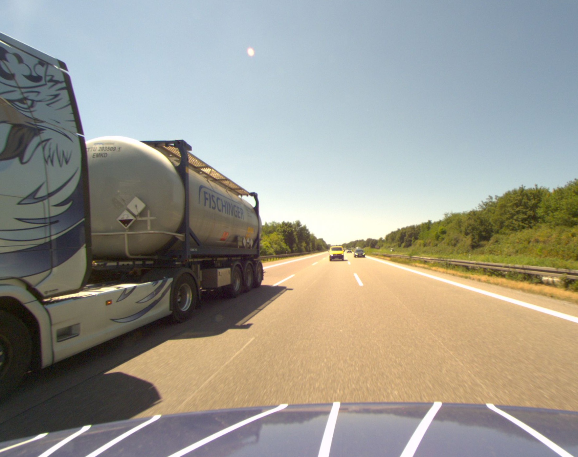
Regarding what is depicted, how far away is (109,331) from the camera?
476 centimetres

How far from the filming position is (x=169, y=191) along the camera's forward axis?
6741mm

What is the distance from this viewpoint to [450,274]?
16.1 meters

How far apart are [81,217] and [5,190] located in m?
0.90

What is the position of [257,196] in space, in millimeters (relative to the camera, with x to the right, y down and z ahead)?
(-1149, -1257, 12902)

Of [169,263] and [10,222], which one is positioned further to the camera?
[169,263]

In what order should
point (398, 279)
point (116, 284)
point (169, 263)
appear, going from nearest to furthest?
point (116, 284) < point (169, 263) < point (398, 279)

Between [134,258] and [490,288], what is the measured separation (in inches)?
467

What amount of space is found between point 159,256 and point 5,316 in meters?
3.21

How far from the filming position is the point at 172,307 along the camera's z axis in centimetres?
641

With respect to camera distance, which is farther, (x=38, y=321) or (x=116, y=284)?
(x=116, y=284)

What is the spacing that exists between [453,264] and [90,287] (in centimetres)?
1865

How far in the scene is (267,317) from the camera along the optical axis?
752cm

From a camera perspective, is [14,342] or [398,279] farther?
[398,279]

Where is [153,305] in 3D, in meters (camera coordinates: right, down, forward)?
(-2.38, 1.42, 5.82)

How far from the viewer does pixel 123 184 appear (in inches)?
260

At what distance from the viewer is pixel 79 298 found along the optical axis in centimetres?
440

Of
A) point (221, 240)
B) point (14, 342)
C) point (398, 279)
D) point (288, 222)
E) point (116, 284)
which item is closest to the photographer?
point (14, 342)

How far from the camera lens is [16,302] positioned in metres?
3.61

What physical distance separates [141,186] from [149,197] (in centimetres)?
26

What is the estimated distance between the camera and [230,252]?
10.9 metres

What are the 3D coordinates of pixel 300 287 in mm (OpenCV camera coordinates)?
(618, 2617, 13123)

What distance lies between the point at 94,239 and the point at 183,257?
2.57 meters
